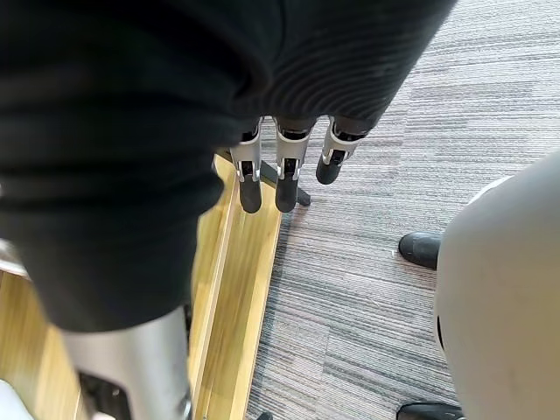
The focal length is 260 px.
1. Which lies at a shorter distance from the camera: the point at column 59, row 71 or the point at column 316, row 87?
point at column 59, row 71
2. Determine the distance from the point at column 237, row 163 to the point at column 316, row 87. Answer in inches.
3.2
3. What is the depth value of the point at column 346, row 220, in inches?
22.8
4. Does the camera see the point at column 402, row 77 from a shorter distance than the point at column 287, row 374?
Yep
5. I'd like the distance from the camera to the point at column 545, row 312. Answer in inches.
3.9
